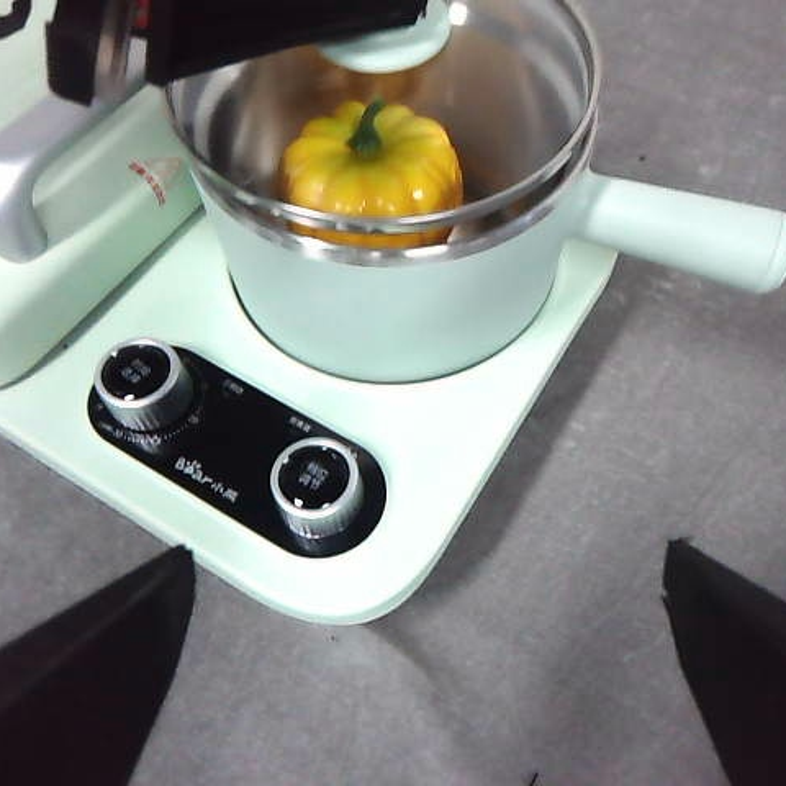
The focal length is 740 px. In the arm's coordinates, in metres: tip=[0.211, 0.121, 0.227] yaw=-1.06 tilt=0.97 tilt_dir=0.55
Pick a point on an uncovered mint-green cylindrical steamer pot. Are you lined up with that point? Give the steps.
Uncovered mint-green cylindrical steamer pot: pixel (375, 315)
Going straight down, the gripper lands at: (448, 759)
Error right in the picture ≈ -0.025 m
Error up in the picture ≈ 0.131 m
Picture right, in the arm's axes = (cos(yaw), sin(yaw)) = (cos(-1.06), sin(-1.06)) = (0.489, -0.872)
Picture up, in the arm's axes = (-sin(yaw), cos(yaw)) = (0.872, 0.489)
Move = error right × picture right + error up × picture up = -0.025 × (0.489, -0.872) + 0.131 × (0.872, 0.489) = (0.102, 0.086) m
Goal = tip + move = (0.211, 0.121) + (0.102, 0.086) = (0.313, 0.207) m
Length of the move = √(0.102² + 0.086²) = 0.133 m
Lined up (within 0.02 m)? 0.133 ≥ 0.02, so no
